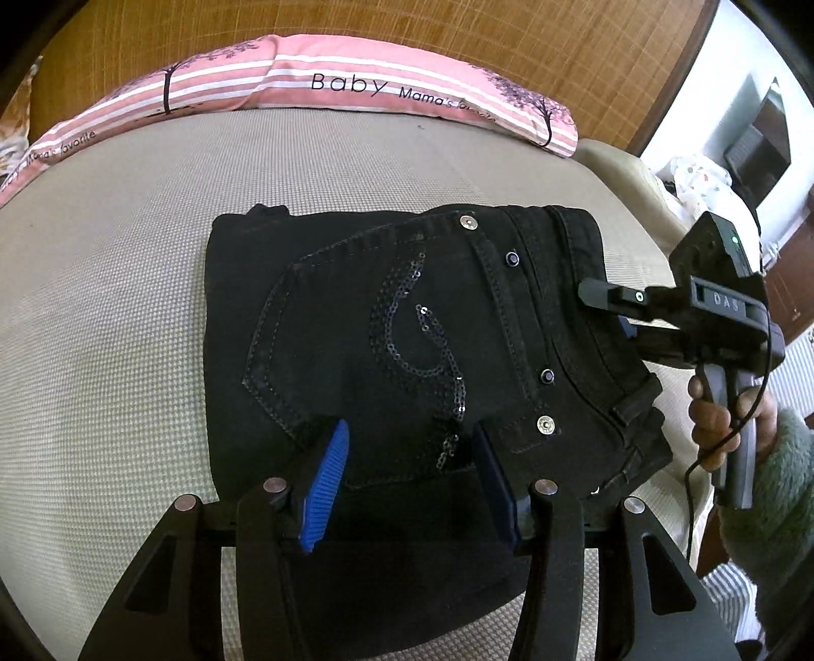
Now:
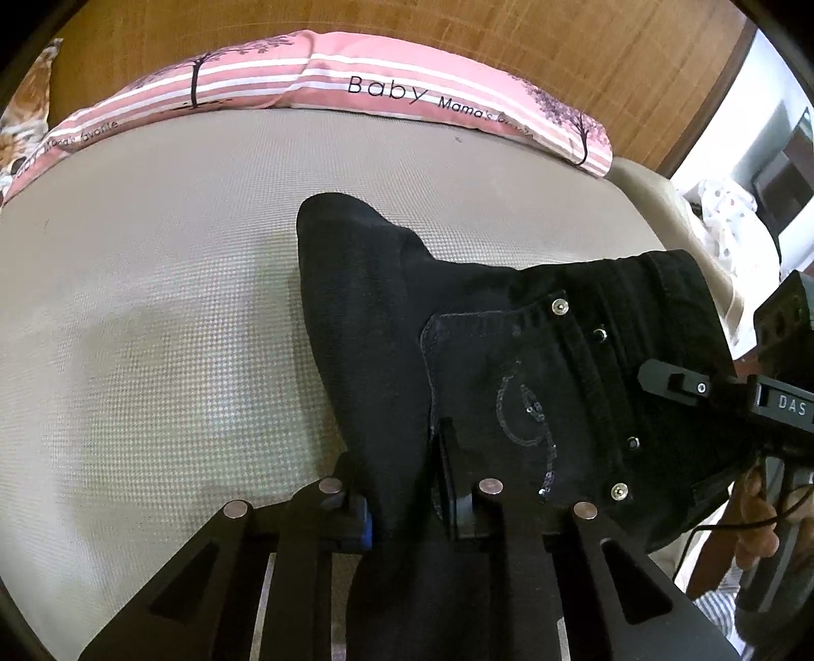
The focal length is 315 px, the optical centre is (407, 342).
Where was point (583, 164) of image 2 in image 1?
[548, 145]
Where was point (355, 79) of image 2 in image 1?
[318, 76]
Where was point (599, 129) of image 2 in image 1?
[563, 111]
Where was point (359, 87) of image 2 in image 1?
[322, 83]
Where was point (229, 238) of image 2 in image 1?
[200, 229]
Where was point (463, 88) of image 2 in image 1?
[423, 78]
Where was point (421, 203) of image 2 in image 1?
[382, 186]
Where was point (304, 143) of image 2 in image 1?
[271, 140]
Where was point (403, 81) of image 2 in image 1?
[364, 75]
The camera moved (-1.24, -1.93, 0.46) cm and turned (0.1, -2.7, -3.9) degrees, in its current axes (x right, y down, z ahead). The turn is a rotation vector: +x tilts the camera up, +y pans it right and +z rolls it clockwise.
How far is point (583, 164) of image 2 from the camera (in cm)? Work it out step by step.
Same point in image 1: (548, 145)
Lens distortion: too large to triangulate
Depth by eye ≈ 42.2 cm
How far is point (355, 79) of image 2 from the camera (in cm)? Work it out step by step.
Same point in image 1: (318, 76)
Lens distortion: too large to triangulate
Depth by eye ≈ 26.2 cm
